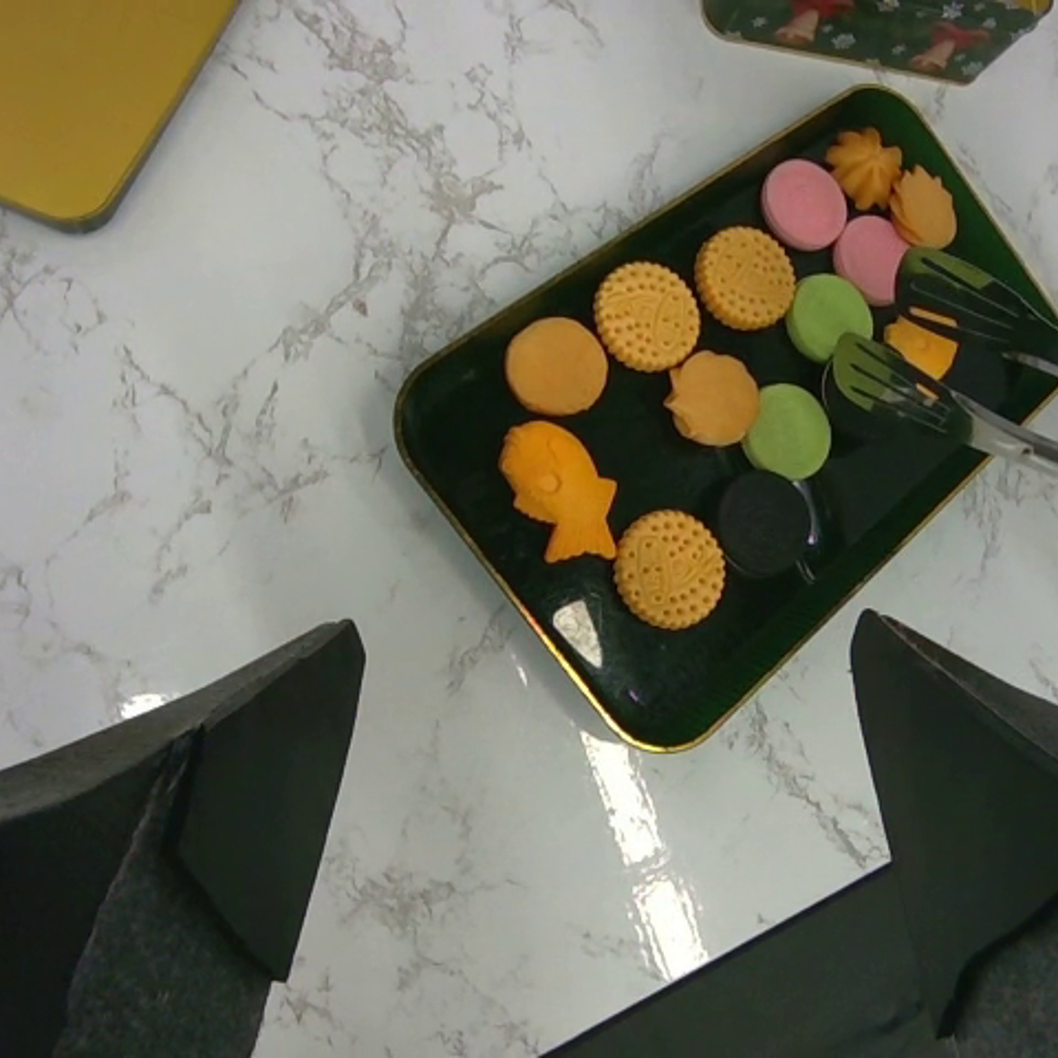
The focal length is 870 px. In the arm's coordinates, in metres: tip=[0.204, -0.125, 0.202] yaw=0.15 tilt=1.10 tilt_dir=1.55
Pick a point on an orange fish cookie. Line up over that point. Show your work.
Orange fish cookie: pixel (547, 468)
Spot straight below the gripper: (448, 674)
Gap right in the image ≈ 0.033 m
Gap up in the image ≈ 0.079 m
Image right, in the arm's axes = (cos(yaw), sin(yaw)) = (cos(0.15), sin(0.15)) = (0.989, 0.149)
Image up, in the arm's axes = (-sin(yaw), cos(yaw)) = (-0.149, 0.989)
Move = gap right · image right + gap up · image up = 0.033 · (0.989, 0.149) + 0.079 · (-0.149, 0.989) = (0.021, 0.083) m
Goal = tip + move = (0.204, -0.125) + (0.021, 0.083) = (0.225, -0.042) m
Length of the move = √(0.021² + 0.083²) = 0.086 m
Lined up already (within 0.02 m)? 0.086 ≥ 0.02, so no
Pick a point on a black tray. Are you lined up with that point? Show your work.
Black tray: pixel (666, 688)
Spot straight below the gripper: (448, 674)
Gap right in the image ≈ 0.089 m
Gap up in the image ≈ -0.004 m
Image right, in the arm's axes = (cos(yaw), sin(yaw)) = (cos(0.15), sin(0.15)) = (0.989, 0.149)
Image up, in the arm's axes = (-sin(yaw), cos(yaw)) = (-0.149, 0.989)
Move = gap right · image right + gap up · image up = 0.089 · (0.989, 0.149) + (-0.004) · (-0.149, 0.989) = (0.089, 0.009) m
Goal = tip + move = (0.204, -0.125) + (0.089, 0.009) = (0.293, -0.116) m
Length of the move = √(0.089² + 0.009²) = 0.089 m
Lined up (within 0.02 m)? 0.089 ≥ 0.02, so no
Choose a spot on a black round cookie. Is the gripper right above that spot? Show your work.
Black round cookie: pixel (763, 512)
Spot straight below the gripper: (448, 674)
Gap right in the image ≈ 0.130 m
Gap up in the image ≈ 0.069 m
Image right, in the arm's axes = (cos(yaw), sin(yaw)) = (cos(0.15), sin(0.15)) = (0.989, 0.149)
Image up, in the arm's axes = (-sin(yaw), cos(yaw)) = (-0.149, 0.989)
Move = gap right · image right + gap up · image up = 0.130 · (0.989, 0.149) + 0.069 · (-0.149, 0.989) = (0.118, 0.088) m
Goal = tip + move = (0.204, -0.125) + (0.118, 0.088) = (0.322, -0.037) m
Length of the move = √(0.118² + 0.088²) = 0.147 m
Lined up (within 0.02 m)? 0.147 ≥ 0.02, so no
